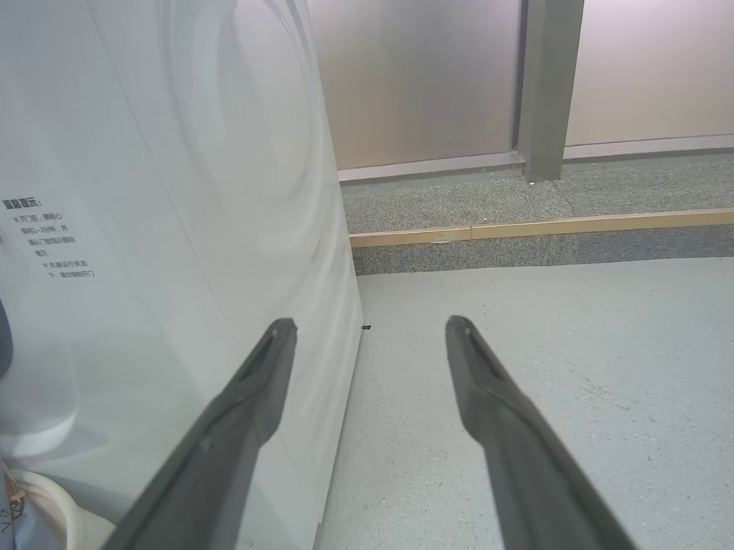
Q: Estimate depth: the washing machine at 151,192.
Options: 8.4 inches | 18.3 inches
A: 8.4 inches
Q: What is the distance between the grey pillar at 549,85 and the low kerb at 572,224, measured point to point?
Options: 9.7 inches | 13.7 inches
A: 13.7 inches
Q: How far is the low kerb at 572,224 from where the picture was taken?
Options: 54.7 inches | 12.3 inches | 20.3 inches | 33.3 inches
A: 33.3 inches
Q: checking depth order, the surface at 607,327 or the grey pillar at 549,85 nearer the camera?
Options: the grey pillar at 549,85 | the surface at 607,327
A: the surface at 607,327
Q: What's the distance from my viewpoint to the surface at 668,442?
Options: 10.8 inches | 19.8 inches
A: 19.8 inches
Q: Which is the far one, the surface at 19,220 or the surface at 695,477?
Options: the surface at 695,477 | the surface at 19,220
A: the surface at 695,477
